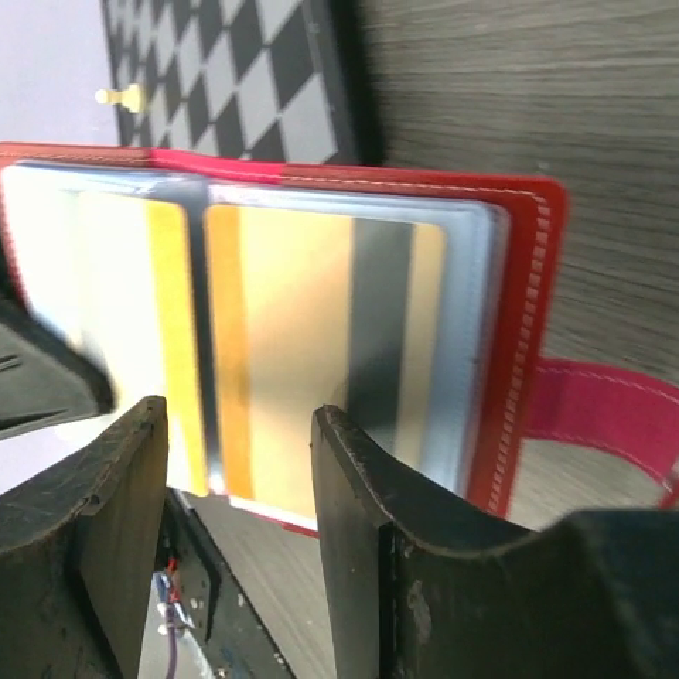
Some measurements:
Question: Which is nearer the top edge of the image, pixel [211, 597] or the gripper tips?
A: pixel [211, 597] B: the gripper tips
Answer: B

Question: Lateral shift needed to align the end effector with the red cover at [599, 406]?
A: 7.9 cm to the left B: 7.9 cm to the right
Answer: B

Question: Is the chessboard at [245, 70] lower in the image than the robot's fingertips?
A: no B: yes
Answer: A

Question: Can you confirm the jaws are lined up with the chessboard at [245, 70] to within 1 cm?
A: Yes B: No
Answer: B

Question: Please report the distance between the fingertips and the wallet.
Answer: 3.1 cm

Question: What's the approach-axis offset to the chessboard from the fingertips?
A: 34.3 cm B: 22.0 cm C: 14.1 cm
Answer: B

